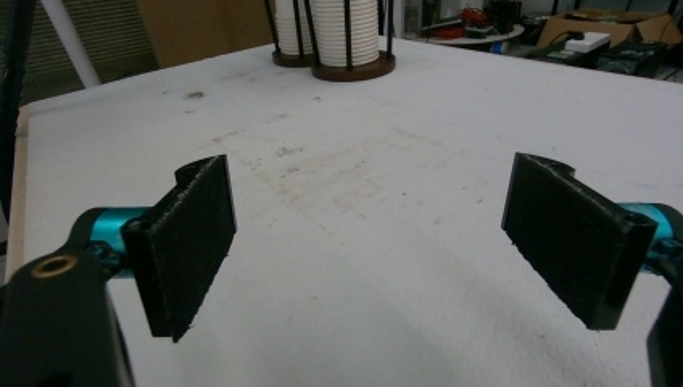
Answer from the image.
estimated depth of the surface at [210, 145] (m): 0.299
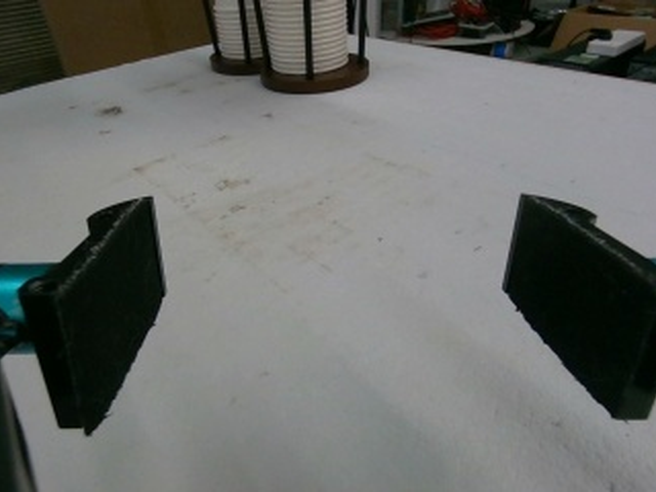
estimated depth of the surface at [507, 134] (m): 0.308
